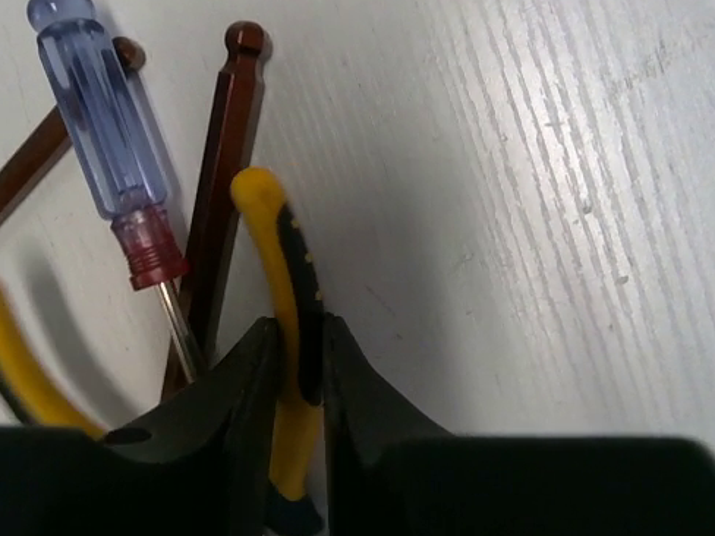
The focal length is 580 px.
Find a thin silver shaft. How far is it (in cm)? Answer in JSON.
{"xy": [189, 355], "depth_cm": 14.7}
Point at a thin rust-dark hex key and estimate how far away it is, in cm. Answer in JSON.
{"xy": [43, 148], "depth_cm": 15.2}
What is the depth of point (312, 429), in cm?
14.5
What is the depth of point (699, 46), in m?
0.12
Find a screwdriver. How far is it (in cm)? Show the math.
Location: (115, 150)
Edges: (92, 193), (160, 168)
Size in the image = sqrt((160 - 92)**2 + (193 - 168)**2) = 72 px
Physical size ~ 1.7 cm
Depth = focal length * physical size / size in the image = 580 * 1.7 / 72 = 13.7 cm
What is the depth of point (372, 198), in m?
0.14
